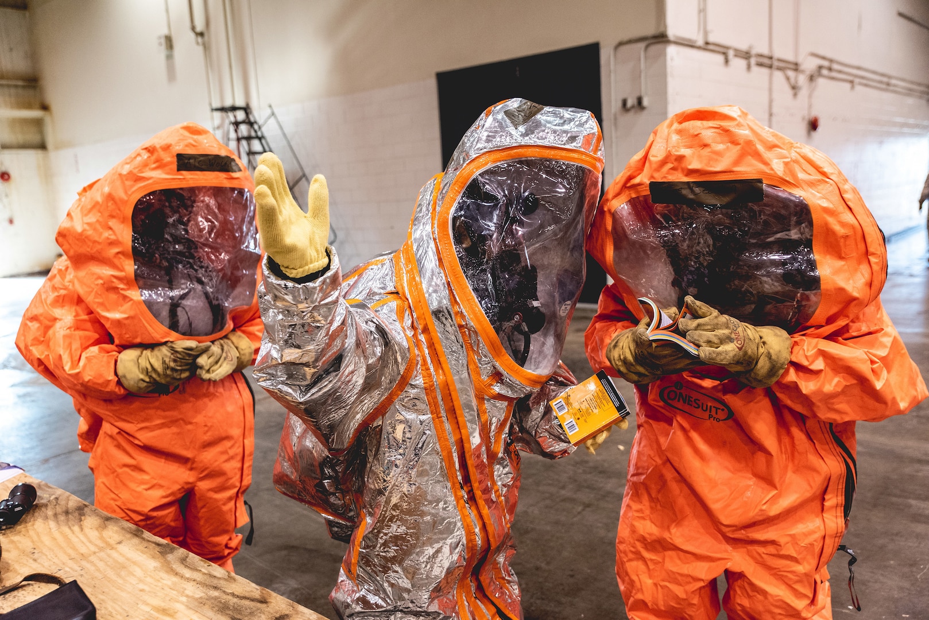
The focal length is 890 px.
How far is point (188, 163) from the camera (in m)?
2.561
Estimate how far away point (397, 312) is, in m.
1.918
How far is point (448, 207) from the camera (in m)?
1.964
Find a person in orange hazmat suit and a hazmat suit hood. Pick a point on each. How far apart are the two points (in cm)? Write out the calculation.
Person in orange hazmat suit: pixel (161, 338), depth ~ 255.1 cm
Hazmat suit hood: pixel (739, 226), depth ~ 210.6 cm
Difference in the image plane ~ 153.8 cm
Depth difference = 255.1 - 210.6 = 44.5 cm
Total distance = sqrt(difference in the image plane**2 + depth difference**2) = sqrt(153.8**2 + 44.5**2) = 160.1 cm
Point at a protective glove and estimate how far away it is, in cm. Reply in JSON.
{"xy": [290, 220], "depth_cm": 168.1}
